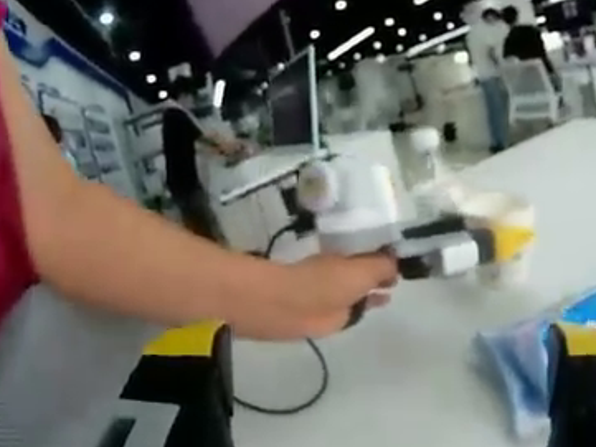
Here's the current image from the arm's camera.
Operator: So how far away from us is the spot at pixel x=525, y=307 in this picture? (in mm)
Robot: 278 mm.
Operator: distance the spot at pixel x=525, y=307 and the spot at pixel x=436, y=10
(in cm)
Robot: They're about 531.0 cm apart.
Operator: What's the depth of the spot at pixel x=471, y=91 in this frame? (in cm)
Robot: That's 418.6 cm.
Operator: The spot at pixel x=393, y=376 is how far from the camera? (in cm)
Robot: It's about 27.8 cm away.
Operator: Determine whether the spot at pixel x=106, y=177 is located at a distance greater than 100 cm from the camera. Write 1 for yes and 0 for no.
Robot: 1
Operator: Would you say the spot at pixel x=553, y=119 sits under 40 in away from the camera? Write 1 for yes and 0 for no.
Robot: 0
